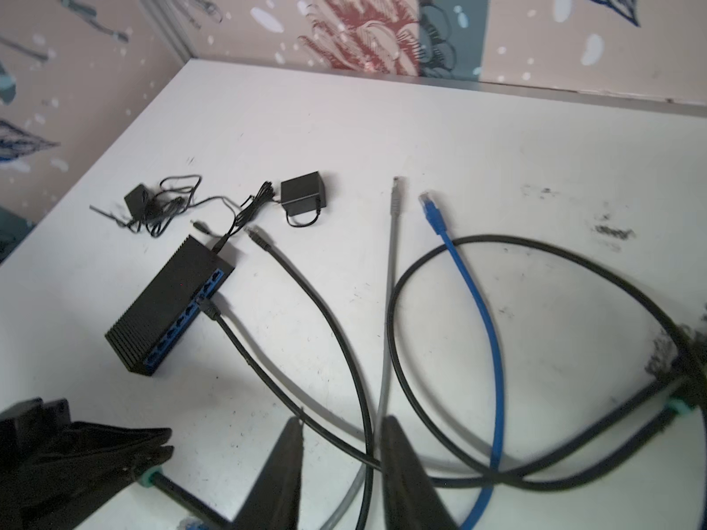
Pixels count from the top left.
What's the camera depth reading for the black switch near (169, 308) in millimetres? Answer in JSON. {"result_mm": 317}
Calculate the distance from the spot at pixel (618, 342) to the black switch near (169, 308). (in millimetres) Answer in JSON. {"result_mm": 408}
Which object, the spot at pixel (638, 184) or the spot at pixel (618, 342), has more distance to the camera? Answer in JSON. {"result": "spot at pixel (638, 184)"}
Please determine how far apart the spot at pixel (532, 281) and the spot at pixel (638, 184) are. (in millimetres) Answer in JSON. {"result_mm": 131}
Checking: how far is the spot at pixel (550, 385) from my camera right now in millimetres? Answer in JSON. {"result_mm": 230}
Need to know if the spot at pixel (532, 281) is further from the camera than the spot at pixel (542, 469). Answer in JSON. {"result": true}
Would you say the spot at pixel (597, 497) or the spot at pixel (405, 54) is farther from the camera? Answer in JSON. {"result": "spot at pixel (405, 54)"}
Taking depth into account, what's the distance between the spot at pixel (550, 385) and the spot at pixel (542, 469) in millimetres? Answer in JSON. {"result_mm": 54}
